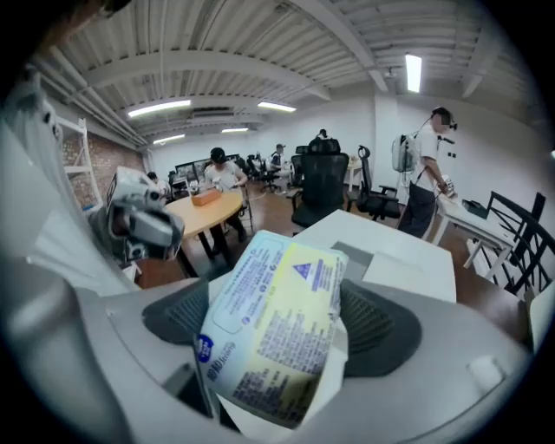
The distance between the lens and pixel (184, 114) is 2.79 m.
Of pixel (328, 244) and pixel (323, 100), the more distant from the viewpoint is pixel (323, 100).
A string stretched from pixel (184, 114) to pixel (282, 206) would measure 4.08 m.
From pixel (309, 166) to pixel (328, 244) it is 1.21 m.
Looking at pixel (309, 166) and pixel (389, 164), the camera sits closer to pixel (309, 166).
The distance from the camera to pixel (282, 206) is 3.09 m.
